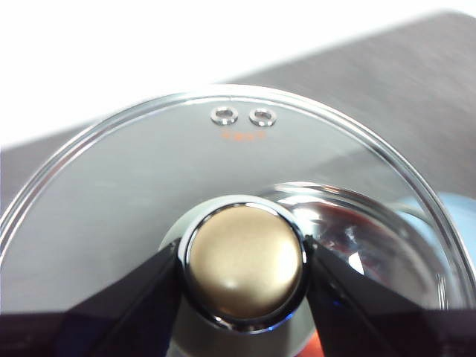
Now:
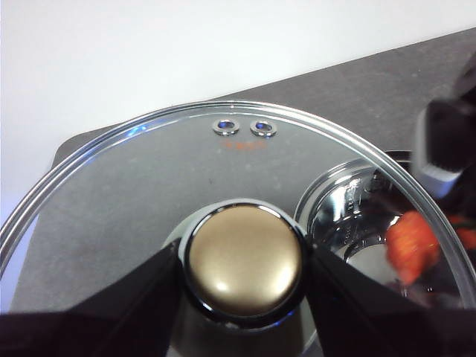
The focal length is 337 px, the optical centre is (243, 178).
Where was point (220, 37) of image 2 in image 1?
[100, 52]
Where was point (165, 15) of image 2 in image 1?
[25, 28]
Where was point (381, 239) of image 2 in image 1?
hidden
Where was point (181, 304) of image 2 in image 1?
on the gripper
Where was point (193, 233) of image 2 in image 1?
moved
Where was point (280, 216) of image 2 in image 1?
moved
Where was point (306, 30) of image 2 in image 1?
[199, 44]
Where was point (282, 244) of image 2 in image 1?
moved
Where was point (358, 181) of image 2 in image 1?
hidden
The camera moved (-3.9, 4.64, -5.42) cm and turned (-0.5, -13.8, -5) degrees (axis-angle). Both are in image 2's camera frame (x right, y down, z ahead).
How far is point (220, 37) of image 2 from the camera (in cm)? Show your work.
Same point in image 1: (100, 52)
Lens distortion: small
With the camera's turn undone = (100, 52) rotated by (0.5, 13.8, 5) degrees = (199, 49)
Disparity in x = 199 - 220 = -21 px
Pixels from centre = 199 - 243 = -44 px
Depth = (focal length × move right - pixels from centre × move ahead) / disparity = (337 × (-3.9) - (-44) × (-5.42)) / (-21) = (-1314.3 - 238.48) / (-21) = -1552.78 / (-21) = 73.9 cm
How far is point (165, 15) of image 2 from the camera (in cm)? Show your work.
Same point in image 1: (25, 28)
Lens distortion: small
With the camera's turn undone = (25, 28) rotated by (0.5, 13.8, 5) degrees = (138, 28)
Disparity in x = 138 - 165 = -27 px
Pixels from centre = 138 - 243 = -105 px
Depth = (focal length × move right - pixels from centre × move ahead) / disparity = (337 × (-3.9) - (-105) × (-5.42)) / (-27) = (-1314.3 - 569.1) / (-27) = -1883.4 / (-27) = 69.8 cm
